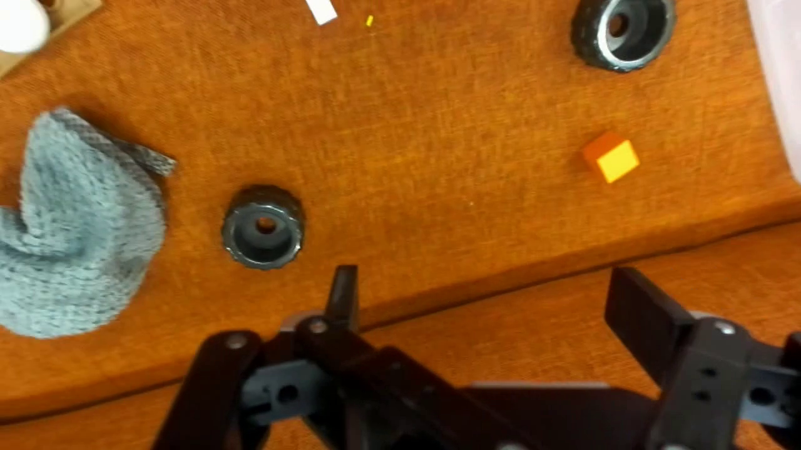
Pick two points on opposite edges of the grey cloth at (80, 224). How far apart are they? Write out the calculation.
Physical size ≈ 14.3 cm
Opposite edges: (38, 338), (113, 140)
Size in pixels = √((113 - 38)² + (338 - 140)²) = 212 px
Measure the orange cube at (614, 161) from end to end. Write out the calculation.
Physical size ≈ 3.7 cm
Opposite edges: (598, 137), (624, 176)
Size in pixels = √((624 - 598)² + (176 - 137)²) = 47 px
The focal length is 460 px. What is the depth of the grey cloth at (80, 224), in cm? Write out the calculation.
Distance from the camera = focal length × physical size / size in pixels = 460 × 14.3 / 212 = 31.0 cm
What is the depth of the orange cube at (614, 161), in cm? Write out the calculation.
Distance from the camera = focal length × physical size / size in pixels = 460 × 3.7 / 47 = 36.2 cm
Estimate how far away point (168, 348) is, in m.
0.389
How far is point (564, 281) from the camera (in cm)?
41.7
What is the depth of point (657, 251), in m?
0.420
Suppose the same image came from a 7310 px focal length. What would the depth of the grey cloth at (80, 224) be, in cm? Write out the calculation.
Distance from the camera = focal length × physical size / size in pixels = 7310 × 14.3 / 212 = 493.1 cm
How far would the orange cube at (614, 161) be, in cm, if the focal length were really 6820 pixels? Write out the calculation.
Distance from the camera = focal length × physical size / size in pixels = 6820 × 3.7 / 47 = 536.9 cm
